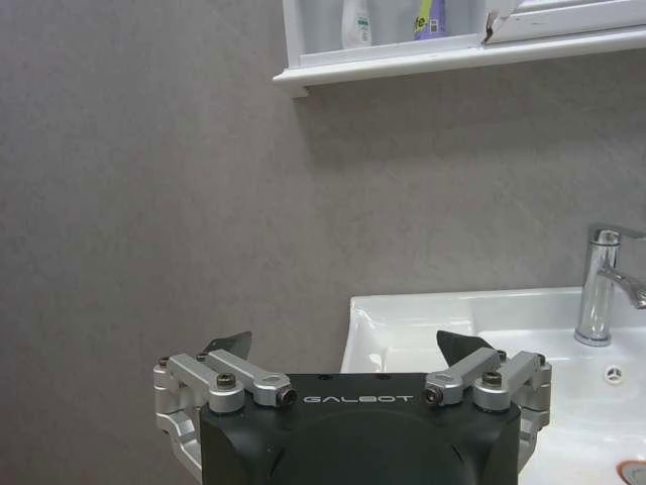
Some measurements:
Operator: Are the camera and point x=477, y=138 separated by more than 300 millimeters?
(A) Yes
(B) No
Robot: (A) Yes
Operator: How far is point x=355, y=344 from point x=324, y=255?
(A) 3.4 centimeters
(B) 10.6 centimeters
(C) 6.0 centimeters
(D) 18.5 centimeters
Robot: (D) 18.5 centimeters
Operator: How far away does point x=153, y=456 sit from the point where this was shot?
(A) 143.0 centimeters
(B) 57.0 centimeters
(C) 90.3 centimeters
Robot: (C) 90.3 centimeters
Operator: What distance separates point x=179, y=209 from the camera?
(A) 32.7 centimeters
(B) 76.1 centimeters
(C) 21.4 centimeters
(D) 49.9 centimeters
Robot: (B) 76.1 centimeters
